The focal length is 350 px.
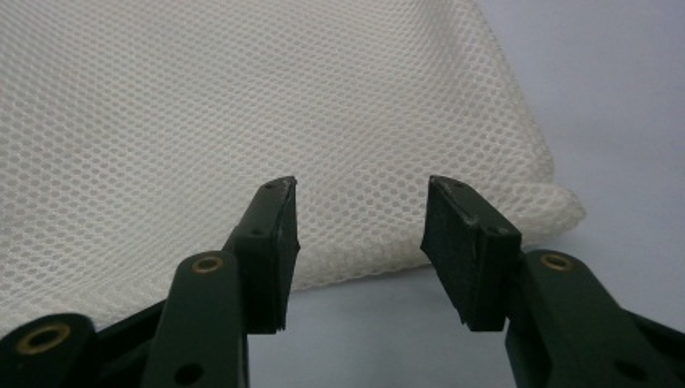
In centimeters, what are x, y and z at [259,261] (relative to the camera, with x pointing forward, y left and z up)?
(7.2, 1.7, -1.4)

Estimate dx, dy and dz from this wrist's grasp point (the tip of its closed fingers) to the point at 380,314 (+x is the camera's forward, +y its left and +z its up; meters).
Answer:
(0.044, -0.008, -0.047)

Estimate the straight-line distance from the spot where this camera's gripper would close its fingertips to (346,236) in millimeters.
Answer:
41

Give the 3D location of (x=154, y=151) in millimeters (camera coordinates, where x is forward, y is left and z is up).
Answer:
(194, 104, 24)

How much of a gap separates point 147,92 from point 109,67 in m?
0.030

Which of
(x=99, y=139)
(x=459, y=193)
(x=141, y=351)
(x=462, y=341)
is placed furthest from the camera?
(x=99, y=139)

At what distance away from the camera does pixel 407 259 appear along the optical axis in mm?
157

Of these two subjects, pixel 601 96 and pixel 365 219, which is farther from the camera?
pixel 601 96

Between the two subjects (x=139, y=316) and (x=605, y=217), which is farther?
(x=605, y=217)

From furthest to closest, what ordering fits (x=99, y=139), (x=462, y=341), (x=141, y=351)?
(x=99, y=139), (x=462, y=341), (x=141, y=351)

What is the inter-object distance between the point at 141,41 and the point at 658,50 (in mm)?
324

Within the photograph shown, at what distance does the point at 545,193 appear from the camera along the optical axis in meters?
0.153

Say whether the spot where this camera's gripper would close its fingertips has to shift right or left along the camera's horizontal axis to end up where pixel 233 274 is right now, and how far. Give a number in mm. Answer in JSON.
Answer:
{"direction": "left", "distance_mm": 29}

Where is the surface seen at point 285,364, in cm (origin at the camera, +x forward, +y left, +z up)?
(15.1, 2.5, -7.4)

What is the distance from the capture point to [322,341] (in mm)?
154

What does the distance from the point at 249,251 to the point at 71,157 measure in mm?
174

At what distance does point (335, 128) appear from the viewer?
0.191 m

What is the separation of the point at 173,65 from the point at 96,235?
108 mm

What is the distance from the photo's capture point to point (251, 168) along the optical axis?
7.38 inches

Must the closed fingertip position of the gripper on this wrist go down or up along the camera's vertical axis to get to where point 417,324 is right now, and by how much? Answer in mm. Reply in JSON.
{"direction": "down", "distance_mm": 50}

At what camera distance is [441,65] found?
0.646 feet

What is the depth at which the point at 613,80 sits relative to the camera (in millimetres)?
214

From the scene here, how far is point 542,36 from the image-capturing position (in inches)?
9.35

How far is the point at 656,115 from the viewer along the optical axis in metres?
0.199

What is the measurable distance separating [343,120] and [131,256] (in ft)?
0.419

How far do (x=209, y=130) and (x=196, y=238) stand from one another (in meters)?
0.064
